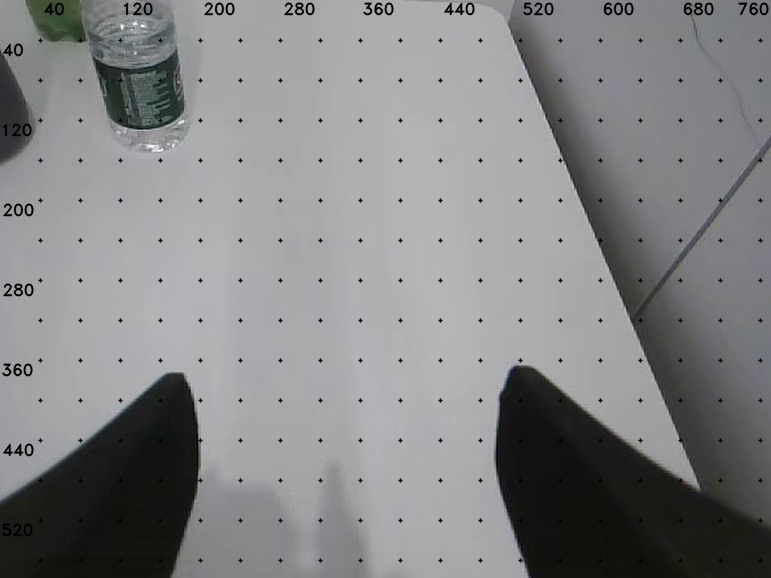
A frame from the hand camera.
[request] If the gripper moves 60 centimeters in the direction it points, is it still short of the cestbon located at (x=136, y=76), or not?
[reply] no
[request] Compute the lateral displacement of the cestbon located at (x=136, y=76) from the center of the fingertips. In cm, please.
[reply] left by 13.4 centimeters
